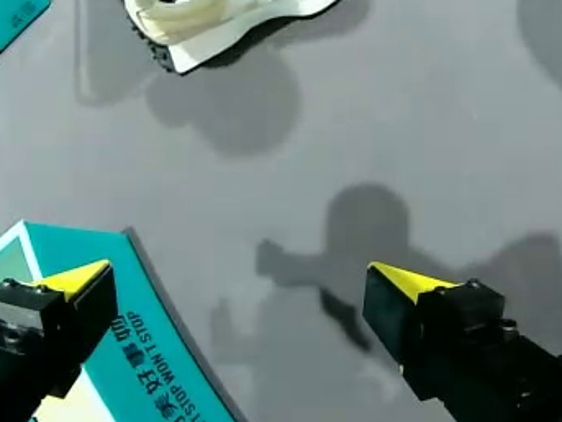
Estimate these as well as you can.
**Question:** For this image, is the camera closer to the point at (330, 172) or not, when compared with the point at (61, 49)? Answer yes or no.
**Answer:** yes

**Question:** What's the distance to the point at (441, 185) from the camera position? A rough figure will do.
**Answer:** 12 inches

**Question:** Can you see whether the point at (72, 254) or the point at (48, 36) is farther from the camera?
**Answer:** the point at (48, 36)

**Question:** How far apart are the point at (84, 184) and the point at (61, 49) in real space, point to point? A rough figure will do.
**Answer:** 8 inches

